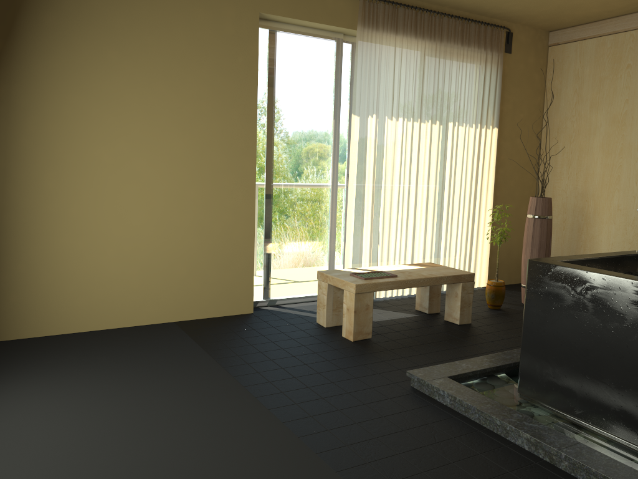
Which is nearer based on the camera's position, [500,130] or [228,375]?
[228,375]

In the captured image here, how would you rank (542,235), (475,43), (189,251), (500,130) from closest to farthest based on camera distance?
(189,251), (542,235), (475,43), (500,130)

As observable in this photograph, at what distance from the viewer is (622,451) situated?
2.36 meters

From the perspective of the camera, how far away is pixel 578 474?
2162 mm

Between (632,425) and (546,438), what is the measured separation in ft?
1.27

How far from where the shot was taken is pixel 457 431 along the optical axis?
2523 millimetres

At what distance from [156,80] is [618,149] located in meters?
4.15

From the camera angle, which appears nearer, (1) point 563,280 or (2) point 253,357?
(1) point 563,280

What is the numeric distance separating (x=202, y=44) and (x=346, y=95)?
1393 mm

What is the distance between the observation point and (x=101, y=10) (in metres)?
3.61

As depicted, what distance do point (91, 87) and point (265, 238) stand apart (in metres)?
1.74

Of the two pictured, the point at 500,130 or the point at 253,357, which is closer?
the point at 253,357

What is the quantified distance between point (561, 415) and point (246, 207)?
102 inches

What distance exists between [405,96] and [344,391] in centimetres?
288

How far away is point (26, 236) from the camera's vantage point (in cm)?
354

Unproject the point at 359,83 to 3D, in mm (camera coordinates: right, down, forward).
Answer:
(341, -1235, 4619)

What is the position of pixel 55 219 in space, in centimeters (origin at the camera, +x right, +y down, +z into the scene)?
(-172, -8, 362)

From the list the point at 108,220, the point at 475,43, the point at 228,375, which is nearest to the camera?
the point at 228,375

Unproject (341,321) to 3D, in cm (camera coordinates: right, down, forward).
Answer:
(17, 68, 414)

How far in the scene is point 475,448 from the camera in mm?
2373

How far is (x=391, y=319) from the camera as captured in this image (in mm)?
4360

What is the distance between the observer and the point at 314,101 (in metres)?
4.67

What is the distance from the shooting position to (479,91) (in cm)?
530
